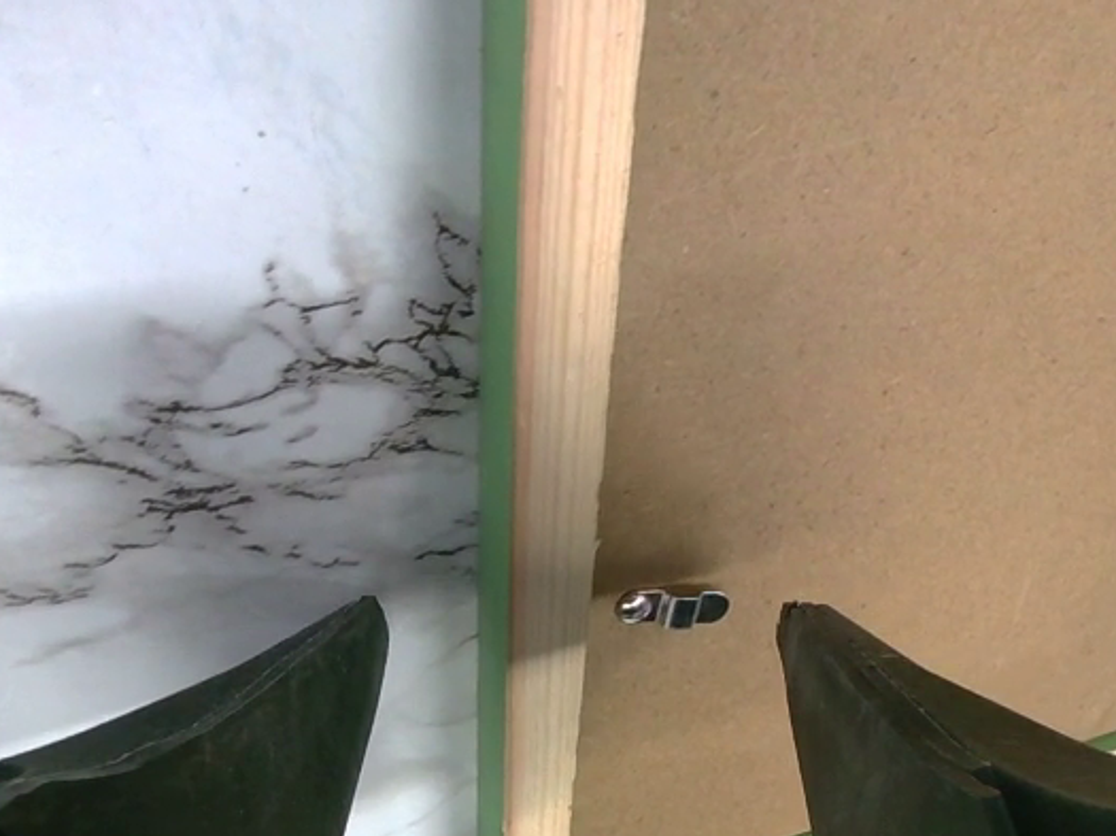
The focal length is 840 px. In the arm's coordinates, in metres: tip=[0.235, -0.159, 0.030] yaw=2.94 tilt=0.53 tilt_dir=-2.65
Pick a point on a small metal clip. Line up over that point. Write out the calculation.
Small metal clip: at (677, 607)
Where the gripper would land: (585, 620)
Offset right in the picture: about 0.022 m
Offset up in the picture: about -0.010 m
Picture right, in the arm's axes = (cos(yaw), sin(yaw)) = (cos(2.94), sin(2.94)) = (-0.980, 0.200)
Picture up, in the arm's axes = (-sin(yaw), cos(yaw)) = (-0.200, -0.980)
Move = offset right * picture right + offset up * picture up = 0.022 * (-0.980, 0.200) + (-0.010) * (-0.200, -0.980) = (-0.020, 0.014) m
New position = tip + move = (0.235, -0.159) + (-0.020, 0.014) = (0.215, -0.145) m
Distance to move = sqrt((-0.020)^2 + 0.014^2) = 0.024 m
Lined up before the move (within 0.02 m)? 0.024 >= 0.02, so no
